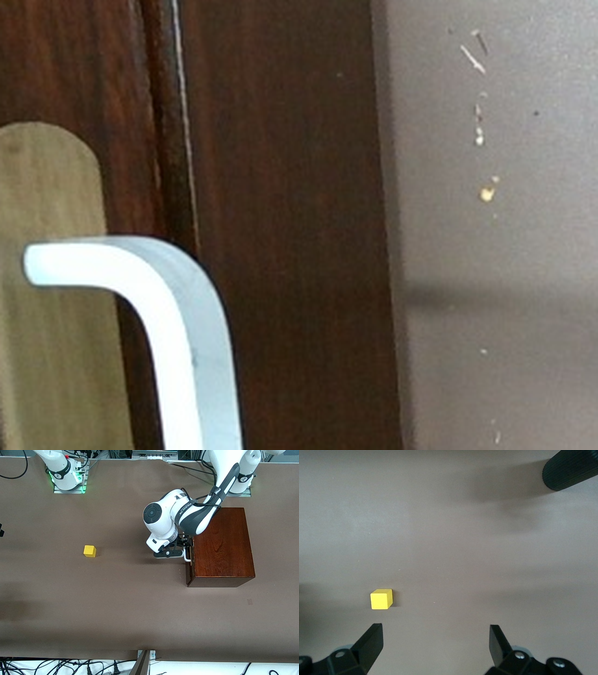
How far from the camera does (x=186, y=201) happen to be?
0.189 m

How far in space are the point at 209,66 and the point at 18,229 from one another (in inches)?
2.54

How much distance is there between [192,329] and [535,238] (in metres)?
0.155

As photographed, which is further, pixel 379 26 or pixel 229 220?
pixel 379 26

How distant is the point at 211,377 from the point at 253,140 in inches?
3.20

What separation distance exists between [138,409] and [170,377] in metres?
0.033

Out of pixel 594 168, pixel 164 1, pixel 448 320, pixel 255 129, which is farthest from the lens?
pixel 448 320

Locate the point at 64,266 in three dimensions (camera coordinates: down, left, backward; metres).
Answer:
(0.007, 0.039, -0.150)

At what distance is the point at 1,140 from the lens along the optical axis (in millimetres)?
149

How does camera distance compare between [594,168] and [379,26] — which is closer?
[594,168]

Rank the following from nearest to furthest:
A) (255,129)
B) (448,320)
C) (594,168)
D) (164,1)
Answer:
(164,1)
(255,129)
(594,168)
(448,320)

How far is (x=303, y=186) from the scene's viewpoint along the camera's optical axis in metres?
0.235

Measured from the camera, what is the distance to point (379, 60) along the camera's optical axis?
28.7 centimetres

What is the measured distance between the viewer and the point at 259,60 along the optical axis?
0.217m

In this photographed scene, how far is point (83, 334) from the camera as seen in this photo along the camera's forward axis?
16.2 centimetres

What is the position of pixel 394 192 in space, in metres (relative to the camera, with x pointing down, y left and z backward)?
(-0.011, -0.033, -0.289)

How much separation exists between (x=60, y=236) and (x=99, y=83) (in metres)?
0.032

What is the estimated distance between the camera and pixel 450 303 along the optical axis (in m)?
0.284

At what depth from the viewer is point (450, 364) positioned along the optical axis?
0.938 feet

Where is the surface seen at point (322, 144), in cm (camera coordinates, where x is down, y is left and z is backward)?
(-2.3, -0.8, -24.8)

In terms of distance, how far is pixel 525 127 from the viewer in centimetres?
26.5

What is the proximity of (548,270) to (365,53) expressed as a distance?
0.093 metres
